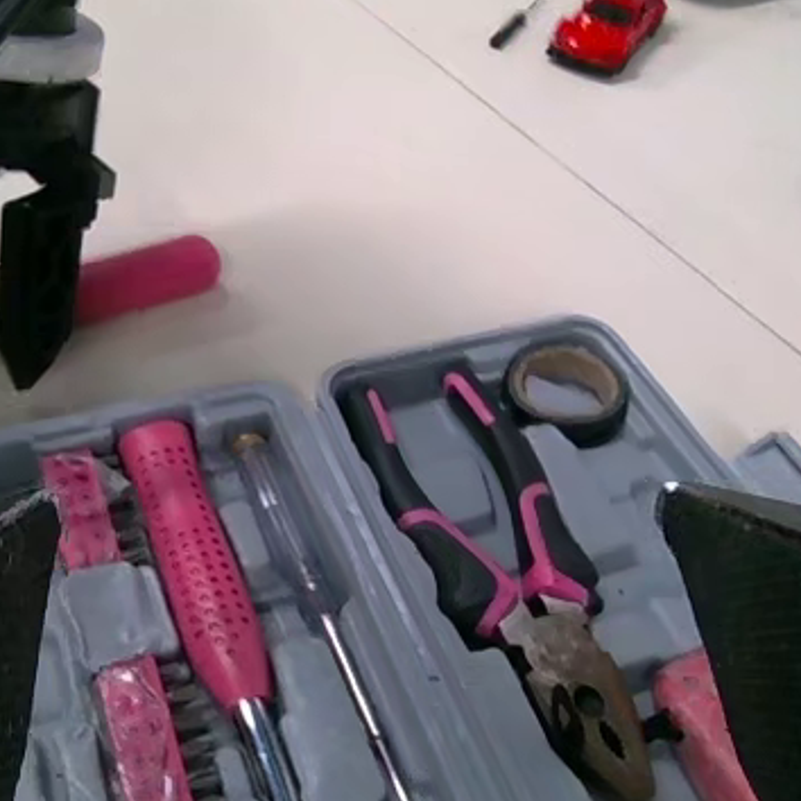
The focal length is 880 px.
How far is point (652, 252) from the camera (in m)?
0.390
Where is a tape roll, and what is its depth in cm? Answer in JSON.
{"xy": [557, 363], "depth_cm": 32.4}
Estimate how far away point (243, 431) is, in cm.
29.7
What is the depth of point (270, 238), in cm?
38.2
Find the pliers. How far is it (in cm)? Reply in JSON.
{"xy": [496, 607], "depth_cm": 25.0}
